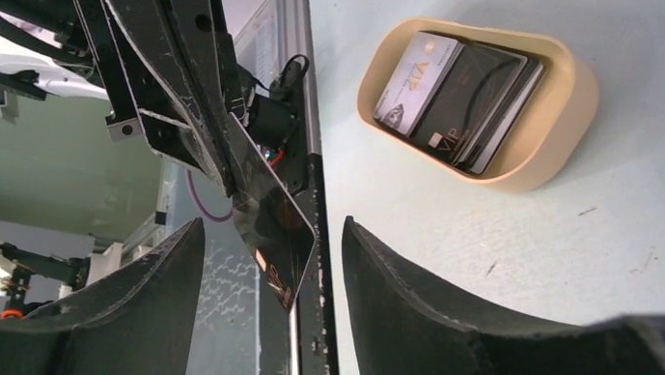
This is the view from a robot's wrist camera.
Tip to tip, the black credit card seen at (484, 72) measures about 9.1 centimetres.
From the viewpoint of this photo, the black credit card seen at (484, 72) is 31.2 centimetres away.
